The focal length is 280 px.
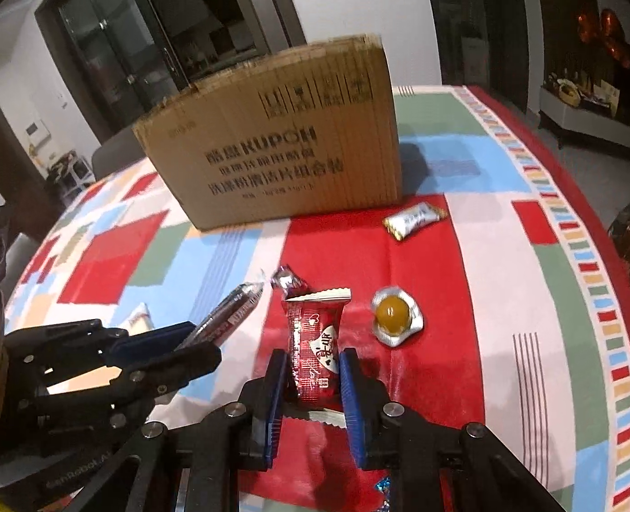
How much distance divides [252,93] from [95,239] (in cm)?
48.4

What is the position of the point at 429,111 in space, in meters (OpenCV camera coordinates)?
(0.190, -0.246, 0.398)

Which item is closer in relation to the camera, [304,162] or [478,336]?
[478,336]

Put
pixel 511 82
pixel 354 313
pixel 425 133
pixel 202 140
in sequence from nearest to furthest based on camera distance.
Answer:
1. pixel 354 313
2. pixel 202 140
3. pixel 425 133
4. pixel 511 82

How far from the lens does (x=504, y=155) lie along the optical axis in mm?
279

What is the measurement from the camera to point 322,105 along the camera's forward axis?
0.187 m

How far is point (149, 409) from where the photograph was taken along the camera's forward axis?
3.52 inches

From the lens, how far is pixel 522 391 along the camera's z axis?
125mm

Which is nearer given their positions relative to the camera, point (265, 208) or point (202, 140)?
point (202, 140)

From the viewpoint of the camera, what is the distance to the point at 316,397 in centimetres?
10.3

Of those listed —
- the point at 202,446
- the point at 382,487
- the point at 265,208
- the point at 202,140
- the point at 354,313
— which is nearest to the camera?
the point at 202,446

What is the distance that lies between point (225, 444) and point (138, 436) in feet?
0.089

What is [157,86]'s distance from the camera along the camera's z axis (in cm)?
137.4

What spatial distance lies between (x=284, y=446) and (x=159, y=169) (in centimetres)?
26.9

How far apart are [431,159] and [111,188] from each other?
819 mm

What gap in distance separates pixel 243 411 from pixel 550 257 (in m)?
0.251

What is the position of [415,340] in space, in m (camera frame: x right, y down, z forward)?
(0.067, 0.055, 0.172)

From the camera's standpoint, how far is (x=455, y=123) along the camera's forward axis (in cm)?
35.5

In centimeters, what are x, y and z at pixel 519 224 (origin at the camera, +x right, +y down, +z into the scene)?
(18.8, -3.4, 20.8)

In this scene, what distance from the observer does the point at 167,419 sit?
173 mm

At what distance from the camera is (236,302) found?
14.1 cm

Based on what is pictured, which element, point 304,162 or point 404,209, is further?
point 404,209

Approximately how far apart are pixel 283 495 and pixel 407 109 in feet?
1.738
